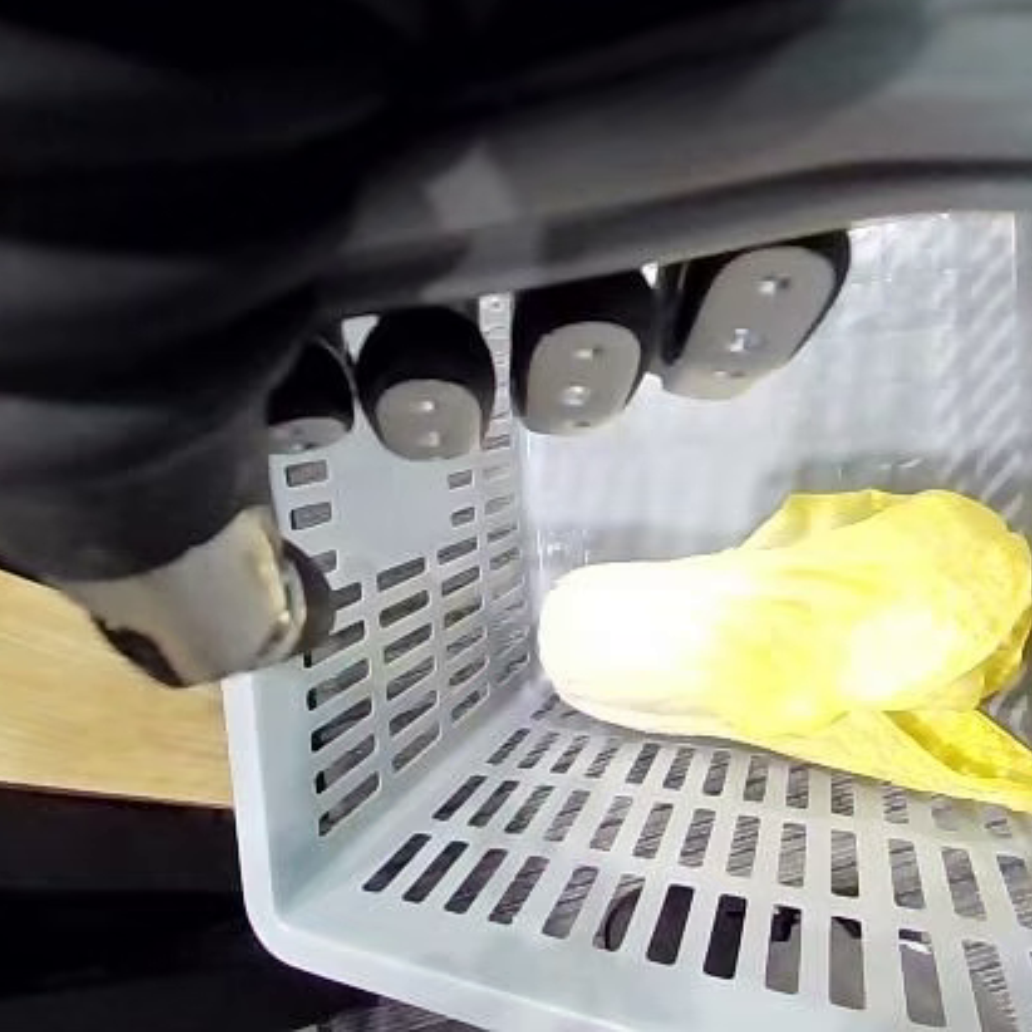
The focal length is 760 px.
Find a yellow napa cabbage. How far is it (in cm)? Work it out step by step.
Position in the image: (804, 618)
Opposite edges: (796, 760), (855, 492)
Apparent size = sqrt((855 - 796)^2 + (760 - 492)^2) = 274 px
Real size ≈ 10.4 cm
Depth = focal length * real size / apparent size = 760 * 10.4 / 274 = 28.8 cm
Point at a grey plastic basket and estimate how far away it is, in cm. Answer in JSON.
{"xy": [397, 628], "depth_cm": 29.4}
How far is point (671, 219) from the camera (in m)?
0.06
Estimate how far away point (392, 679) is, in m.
0.29
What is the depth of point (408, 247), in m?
0.07
